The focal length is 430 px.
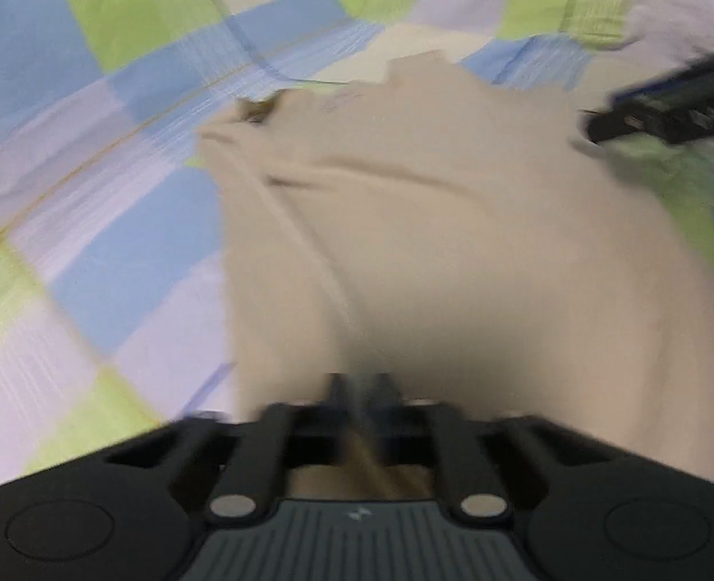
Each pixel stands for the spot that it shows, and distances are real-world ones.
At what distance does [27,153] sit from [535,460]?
0.42 metres

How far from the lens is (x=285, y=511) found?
0.06 meters

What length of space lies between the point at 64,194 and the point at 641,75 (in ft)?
1.89

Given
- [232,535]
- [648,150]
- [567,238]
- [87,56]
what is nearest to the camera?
[232,535]

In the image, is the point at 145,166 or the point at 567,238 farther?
the point at 145,166

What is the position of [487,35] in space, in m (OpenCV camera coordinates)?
(0.158, -0.307, 0.435)

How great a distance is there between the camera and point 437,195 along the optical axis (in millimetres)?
227

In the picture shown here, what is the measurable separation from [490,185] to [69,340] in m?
0.29

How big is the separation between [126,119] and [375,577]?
43.6cm

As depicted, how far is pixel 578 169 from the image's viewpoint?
239 mm

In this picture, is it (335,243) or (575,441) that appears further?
(335,243)

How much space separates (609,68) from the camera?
342mm

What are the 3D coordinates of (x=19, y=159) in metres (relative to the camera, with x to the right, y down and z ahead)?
(-0.299, -0.113, 0.279)

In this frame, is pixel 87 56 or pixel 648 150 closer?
pixel 648 150

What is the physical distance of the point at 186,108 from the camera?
400 mm

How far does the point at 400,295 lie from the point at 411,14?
47.5 centimetres

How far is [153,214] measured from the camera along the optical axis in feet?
1.05

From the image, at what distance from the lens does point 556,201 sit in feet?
0.74

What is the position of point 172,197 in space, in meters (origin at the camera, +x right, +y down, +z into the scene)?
(-0.155, -0.078, 0.332)

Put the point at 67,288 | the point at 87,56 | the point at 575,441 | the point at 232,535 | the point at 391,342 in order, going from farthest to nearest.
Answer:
the point at 87,56 > the point at 67,288 > the point at 391,342 > the point at 575,441 > the point at 232,535

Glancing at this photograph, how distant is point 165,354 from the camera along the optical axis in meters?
0.22

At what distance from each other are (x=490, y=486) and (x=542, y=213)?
189mm

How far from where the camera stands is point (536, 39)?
0.38 m
